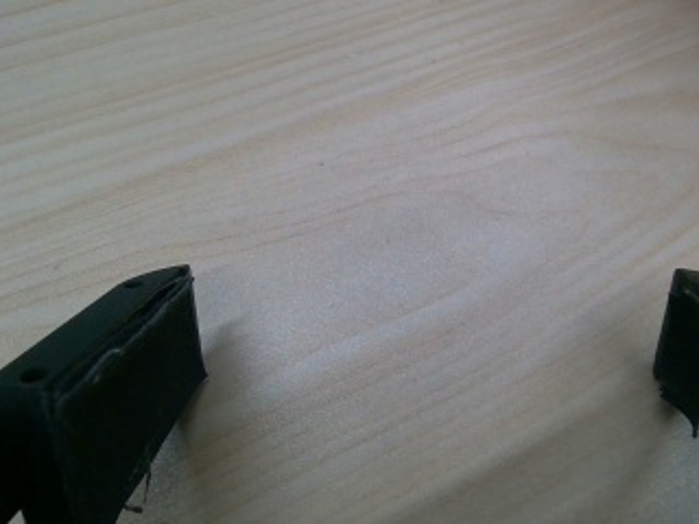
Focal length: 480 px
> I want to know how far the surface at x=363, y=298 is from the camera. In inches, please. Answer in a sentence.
The range from the camera to the surface at x=363, y=298 is 4.3 inches.
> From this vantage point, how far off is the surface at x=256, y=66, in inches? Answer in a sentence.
Seen from the camera, the surface at x=256, y=66 lies at a depth of 5.6 inches.
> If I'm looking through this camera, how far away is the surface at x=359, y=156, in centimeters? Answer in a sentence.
Looking through the camera, the surface at x=359, y=156 is about 12.7 centimeters away.
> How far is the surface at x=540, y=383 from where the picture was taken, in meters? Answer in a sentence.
Measured from the camera, the surface at x=540, y=383 is 0.099 meters away.
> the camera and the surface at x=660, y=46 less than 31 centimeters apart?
Yes.
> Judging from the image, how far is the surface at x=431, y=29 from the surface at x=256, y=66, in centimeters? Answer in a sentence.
The distance of the surface at x=431, y=29 from the surface at x=256, y=66 is about 5.6 centimeters.
